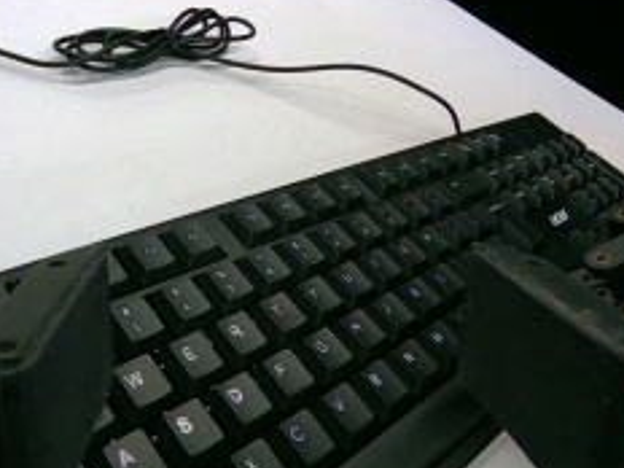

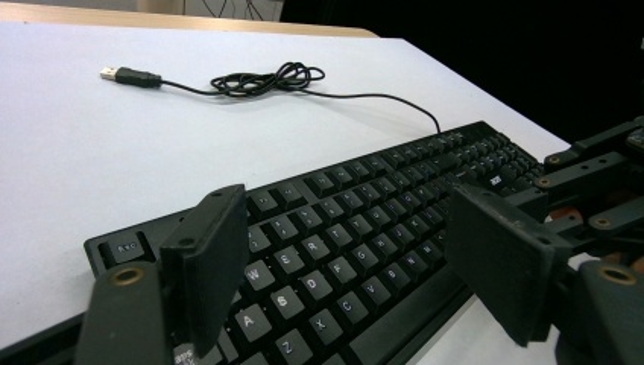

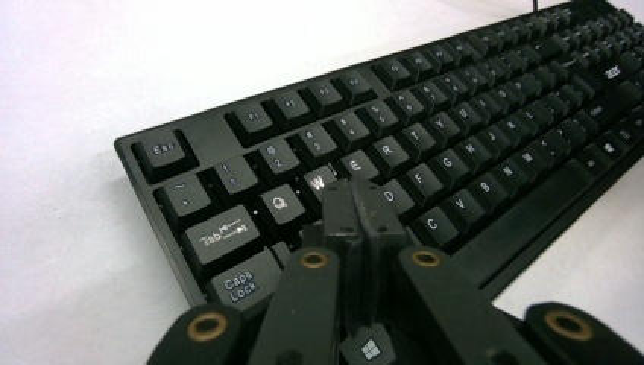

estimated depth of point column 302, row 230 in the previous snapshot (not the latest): 7.7 inches
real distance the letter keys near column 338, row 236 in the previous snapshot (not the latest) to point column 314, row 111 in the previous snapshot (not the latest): 7.1 inches
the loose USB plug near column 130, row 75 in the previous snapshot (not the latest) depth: 10.8 inches
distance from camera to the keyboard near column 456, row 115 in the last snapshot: 6.8 inches
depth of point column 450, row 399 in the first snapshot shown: 8.1 inches
